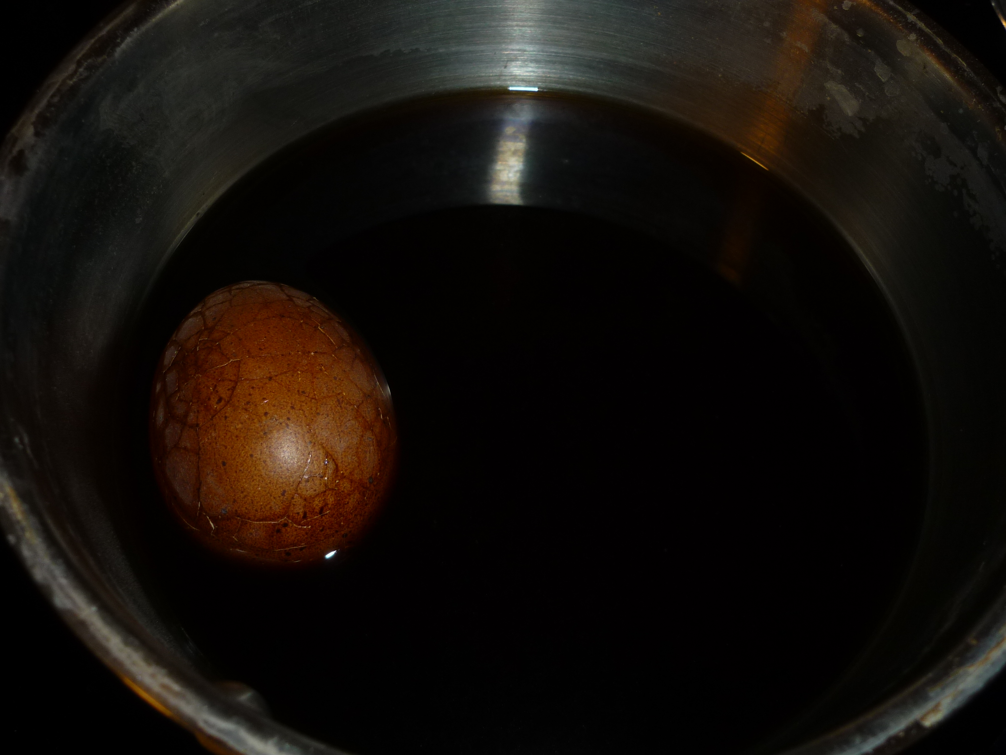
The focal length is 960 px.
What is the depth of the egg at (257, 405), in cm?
17.7
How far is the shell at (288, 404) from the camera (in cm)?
17.7
